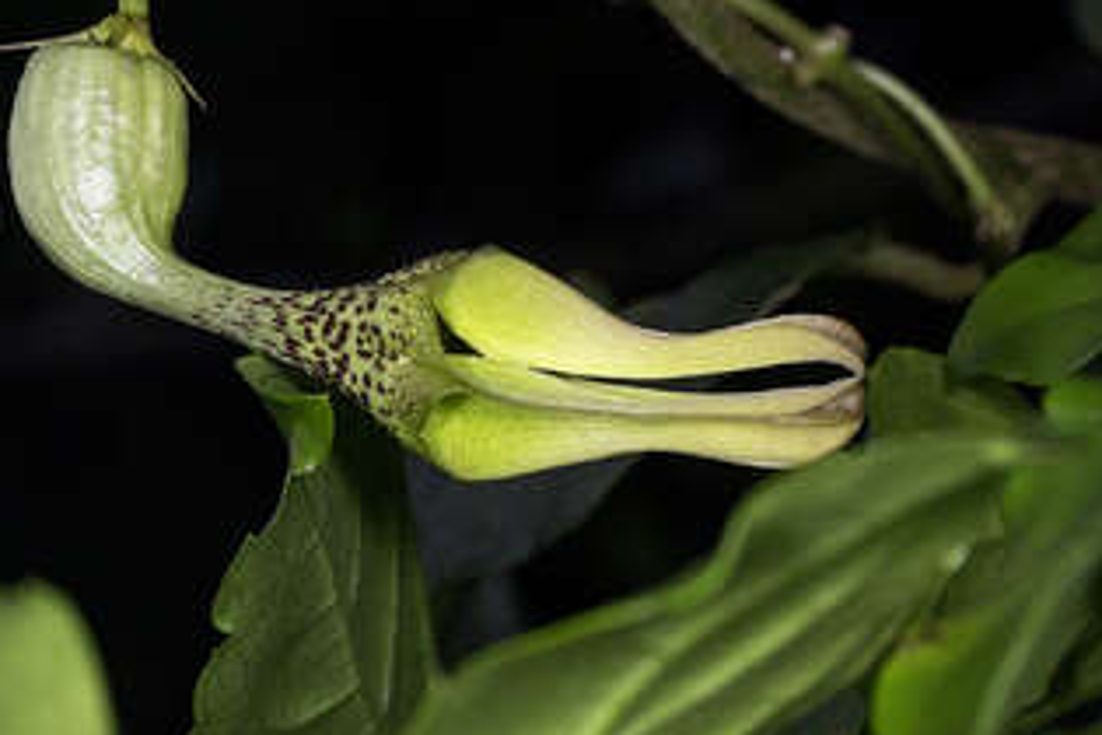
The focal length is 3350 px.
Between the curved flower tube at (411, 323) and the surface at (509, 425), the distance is 0.7 cm.
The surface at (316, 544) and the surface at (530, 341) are 1.5 cm apart.
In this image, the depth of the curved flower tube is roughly 16.5 cm.
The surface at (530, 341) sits 16.3 cm from the camera.
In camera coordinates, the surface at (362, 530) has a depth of 16.7 cm.
